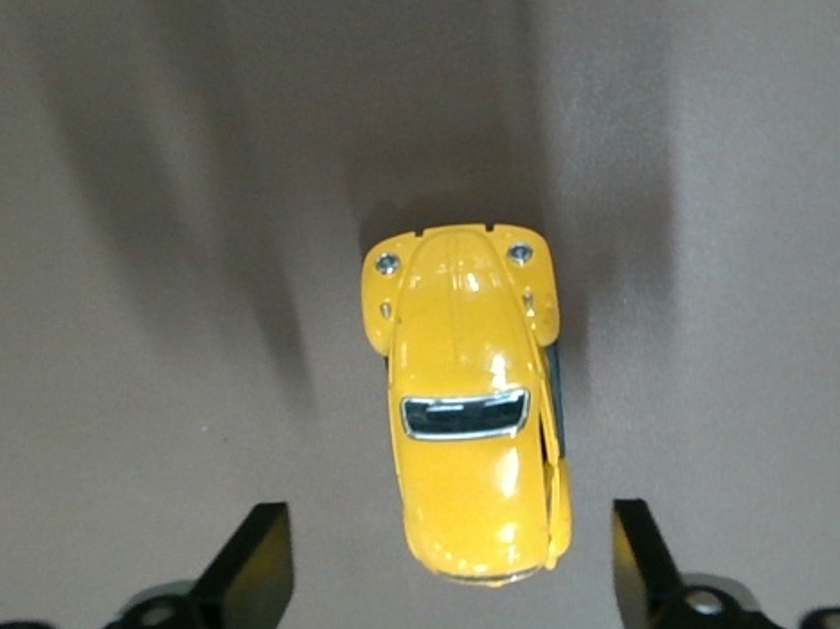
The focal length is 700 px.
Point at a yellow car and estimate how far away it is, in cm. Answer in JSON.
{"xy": [461, 301], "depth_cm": 14.3}
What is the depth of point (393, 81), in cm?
16.5
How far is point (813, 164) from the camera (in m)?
0.17
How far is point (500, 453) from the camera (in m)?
0.15
